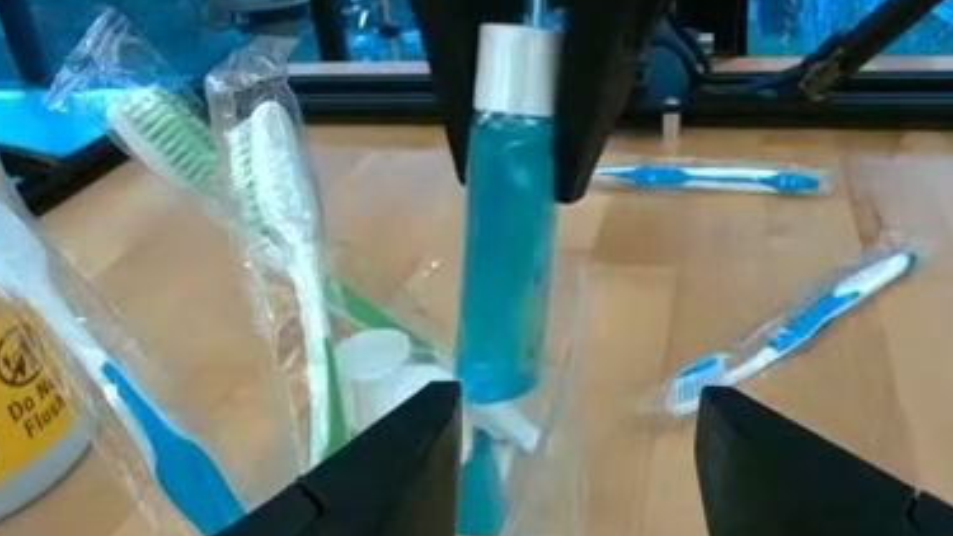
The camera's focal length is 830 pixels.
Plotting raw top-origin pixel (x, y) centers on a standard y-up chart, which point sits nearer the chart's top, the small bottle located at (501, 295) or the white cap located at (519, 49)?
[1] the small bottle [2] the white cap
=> [1]
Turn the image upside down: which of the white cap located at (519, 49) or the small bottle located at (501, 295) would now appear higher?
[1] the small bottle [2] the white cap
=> [1]
